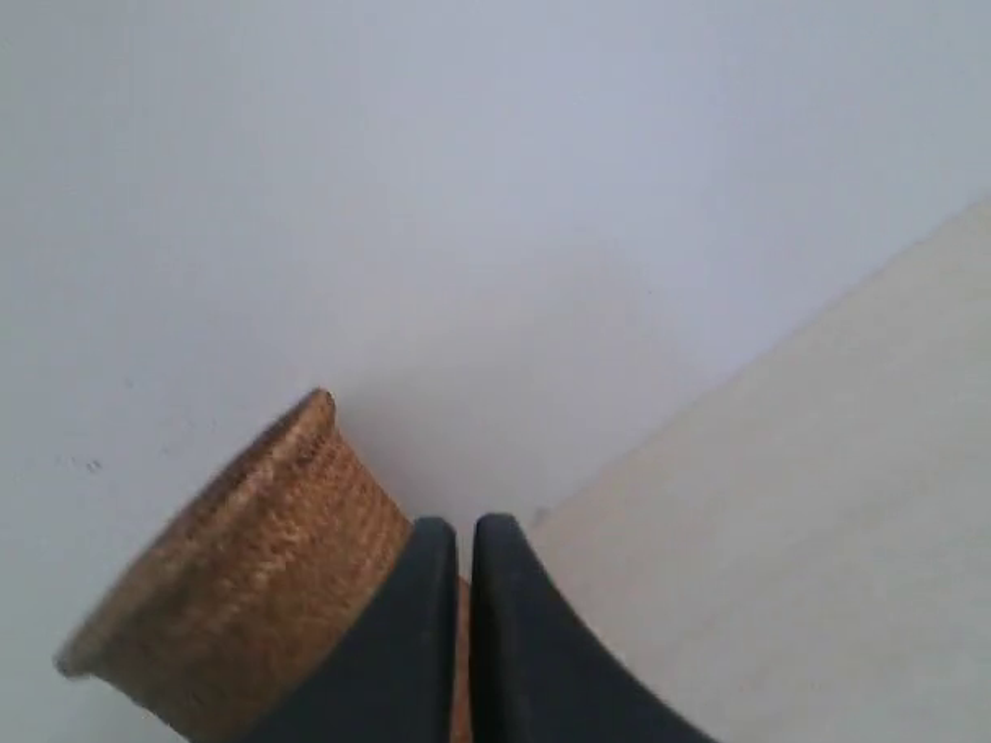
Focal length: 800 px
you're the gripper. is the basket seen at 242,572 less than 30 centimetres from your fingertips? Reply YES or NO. NO
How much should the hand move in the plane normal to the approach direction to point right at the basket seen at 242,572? 13.5 centimetres to the left, 22.9 centimetres down
